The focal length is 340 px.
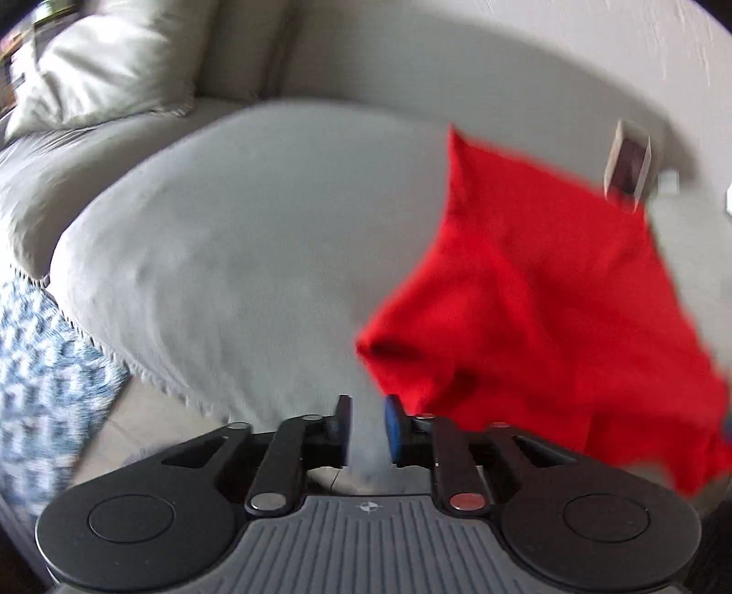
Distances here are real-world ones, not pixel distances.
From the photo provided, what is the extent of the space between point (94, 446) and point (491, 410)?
0.672 meters

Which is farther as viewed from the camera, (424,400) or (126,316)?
(126,316)

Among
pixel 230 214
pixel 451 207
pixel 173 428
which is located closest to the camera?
pixel 230 214

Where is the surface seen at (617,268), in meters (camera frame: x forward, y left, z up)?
(0.348, -0.320, 0.068)

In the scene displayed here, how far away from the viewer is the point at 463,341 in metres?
0.211

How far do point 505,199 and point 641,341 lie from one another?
248 millimetres

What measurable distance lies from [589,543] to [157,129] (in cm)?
73.2

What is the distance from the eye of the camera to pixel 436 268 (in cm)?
24.8

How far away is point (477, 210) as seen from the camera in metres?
0.371

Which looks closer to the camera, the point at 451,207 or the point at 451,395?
the point at 451,395

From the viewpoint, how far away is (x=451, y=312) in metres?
0.223

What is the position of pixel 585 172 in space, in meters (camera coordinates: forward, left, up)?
(0.546, -0.445, 0.307)

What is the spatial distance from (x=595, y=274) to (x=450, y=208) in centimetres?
19.1

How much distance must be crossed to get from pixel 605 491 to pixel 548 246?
0.356 m

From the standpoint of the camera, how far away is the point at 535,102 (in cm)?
51.6

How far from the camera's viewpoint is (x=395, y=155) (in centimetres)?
43.2

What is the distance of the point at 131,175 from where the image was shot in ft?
1.173

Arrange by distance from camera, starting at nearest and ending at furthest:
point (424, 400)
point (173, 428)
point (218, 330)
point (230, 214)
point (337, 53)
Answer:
point (424, 400), point (218, 330), point (230, 214), point (173, 428), point (337, 53)

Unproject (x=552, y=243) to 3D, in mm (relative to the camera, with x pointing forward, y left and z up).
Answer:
(355, -218, 93)

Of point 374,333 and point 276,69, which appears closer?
point 374,333

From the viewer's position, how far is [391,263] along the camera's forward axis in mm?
289

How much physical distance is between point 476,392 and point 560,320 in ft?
0.406

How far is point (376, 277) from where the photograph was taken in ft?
0.902
